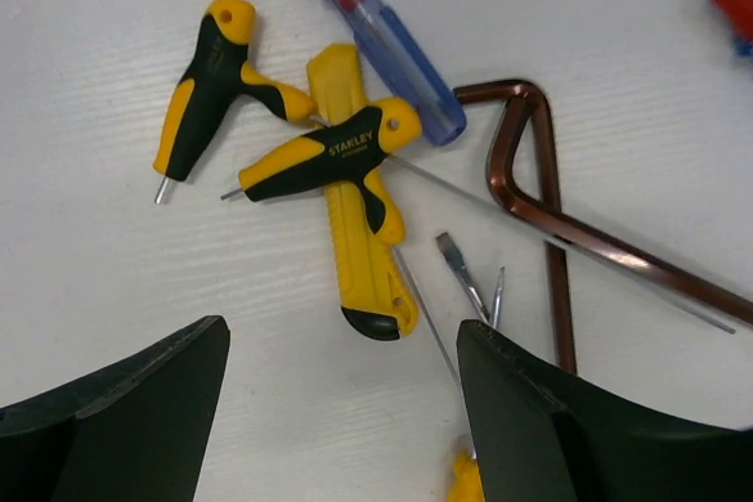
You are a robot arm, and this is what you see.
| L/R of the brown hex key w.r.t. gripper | right |
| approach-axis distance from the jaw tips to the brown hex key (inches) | 3 |
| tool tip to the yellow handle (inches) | 3 |
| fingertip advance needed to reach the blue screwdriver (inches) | 5 |
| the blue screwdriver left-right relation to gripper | right |
